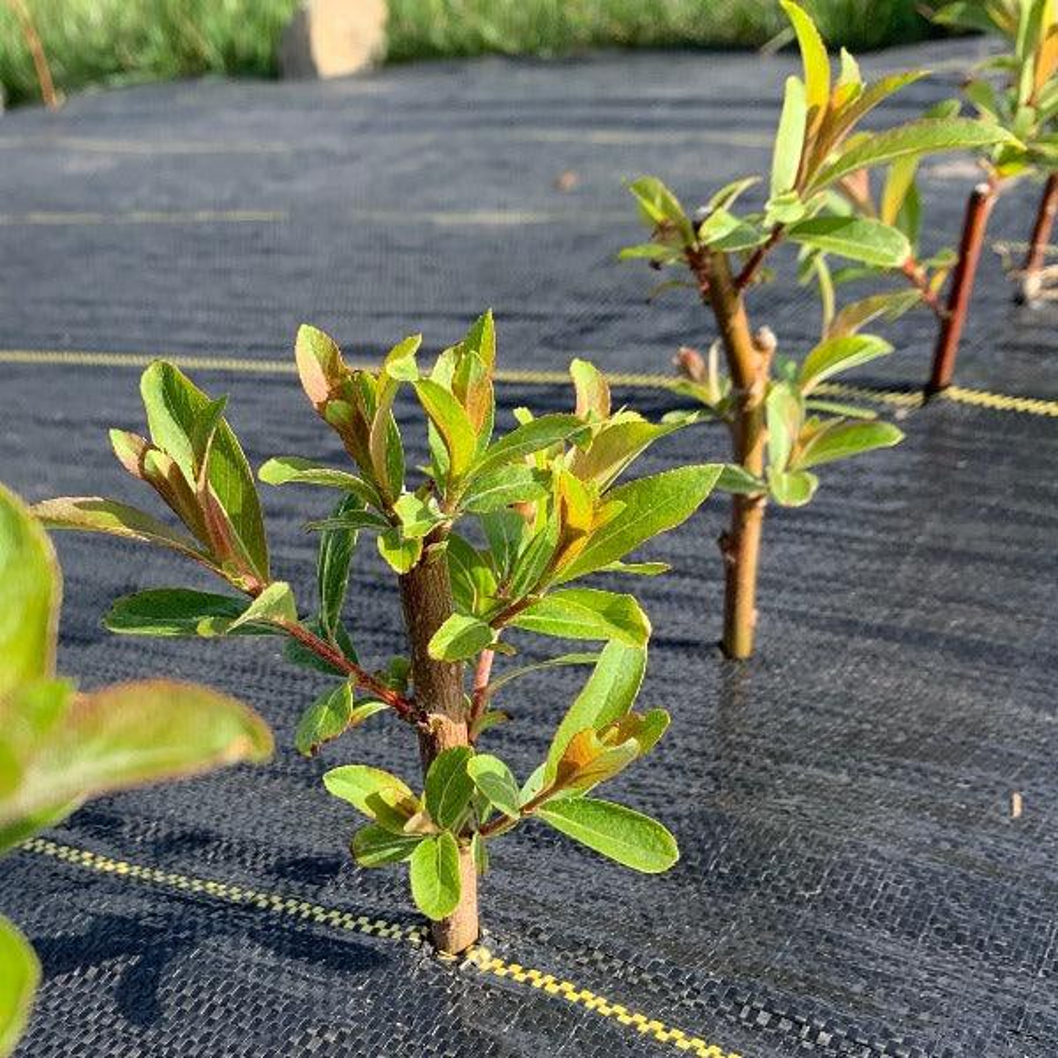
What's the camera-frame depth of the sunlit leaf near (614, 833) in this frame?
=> 51.7 centimetres, roughly.
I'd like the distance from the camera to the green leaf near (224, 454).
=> Estimated at 50.9 centimetres.
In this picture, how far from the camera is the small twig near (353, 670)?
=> It's about 51.9 centimetres away.
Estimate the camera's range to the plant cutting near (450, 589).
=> Estimated at 53.8 centimetres.
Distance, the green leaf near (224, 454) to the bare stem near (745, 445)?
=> ~24.9 centimetres
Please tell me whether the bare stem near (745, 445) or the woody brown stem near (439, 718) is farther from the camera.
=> The bare stem, it's more distant.
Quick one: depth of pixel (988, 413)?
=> It's about 92.9 centimetres away.
